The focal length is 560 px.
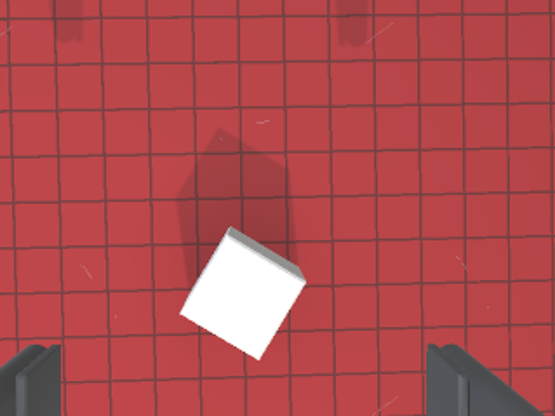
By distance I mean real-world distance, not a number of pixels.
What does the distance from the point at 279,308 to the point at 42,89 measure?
0.13m

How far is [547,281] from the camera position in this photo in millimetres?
236

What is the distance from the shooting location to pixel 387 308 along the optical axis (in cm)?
23.3

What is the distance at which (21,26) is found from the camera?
217 mm

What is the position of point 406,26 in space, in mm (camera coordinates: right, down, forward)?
(53, -74, 226)

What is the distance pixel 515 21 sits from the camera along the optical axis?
0.748 feet

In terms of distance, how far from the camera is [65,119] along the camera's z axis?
221mm

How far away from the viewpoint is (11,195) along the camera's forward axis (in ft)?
0.73

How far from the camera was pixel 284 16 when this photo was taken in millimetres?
223

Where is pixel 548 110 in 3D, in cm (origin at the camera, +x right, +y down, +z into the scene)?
(11.2, -4.0, 23.1)

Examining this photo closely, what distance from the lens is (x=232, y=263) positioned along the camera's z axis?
19.6cm
